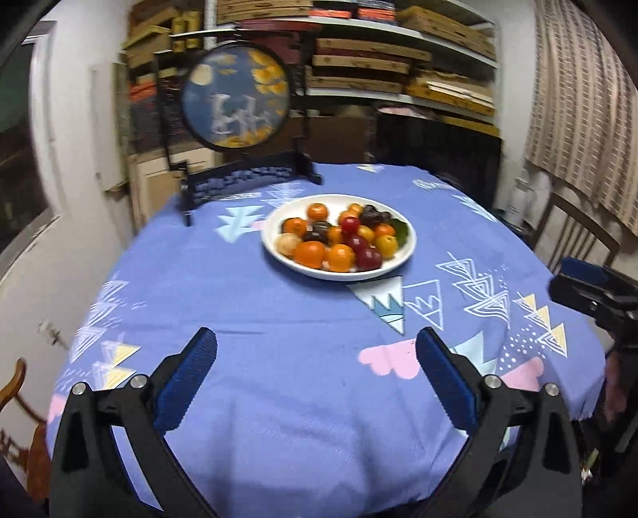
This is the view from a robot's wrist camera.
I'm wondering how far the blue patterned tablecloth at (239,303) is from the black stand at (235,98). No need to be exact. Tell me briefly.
Roughly 50 centimeters.
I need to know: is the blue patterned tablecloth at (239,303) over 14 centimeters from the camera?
yes
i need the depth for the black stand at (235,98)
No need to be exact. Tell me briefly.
About 48 centimeters.
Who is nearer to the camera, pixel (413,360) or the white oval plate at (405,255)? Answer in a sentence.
Pixel (413,360) is nearer the lens.
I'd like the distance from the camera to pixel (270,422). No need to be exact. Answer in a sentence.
Pixel (270,422) sits about 19 centimeters away.
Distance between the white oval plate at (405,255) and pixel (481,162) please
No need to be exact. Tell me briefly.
Approximately 153 centimeters.
